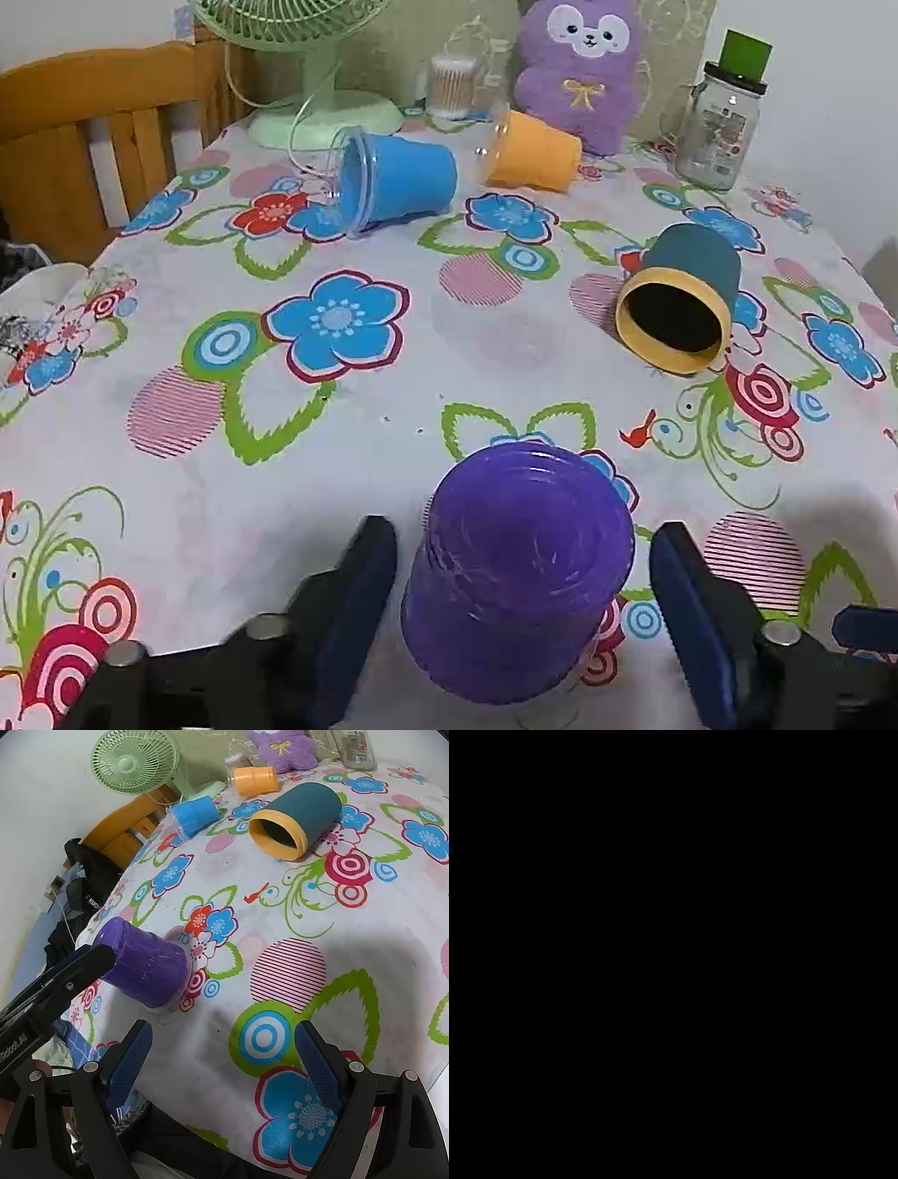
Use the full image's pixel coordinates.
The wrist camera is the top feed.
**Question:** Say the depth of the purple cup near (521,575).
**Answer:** Its depth is about 0.113 m.

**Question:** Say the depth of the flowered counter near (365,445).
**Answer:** Its depth is about 0.235 m.

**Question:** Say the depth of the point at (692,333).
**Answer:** Its depth is about 0.296 m.

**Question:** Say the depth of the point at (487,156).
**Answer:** Its depth is about 0.439 m.

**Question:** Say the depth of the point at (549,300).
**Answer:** Its depth is about 0.323 m.

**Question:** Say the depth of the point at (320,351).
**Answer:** Its depth is about 0.277 m.

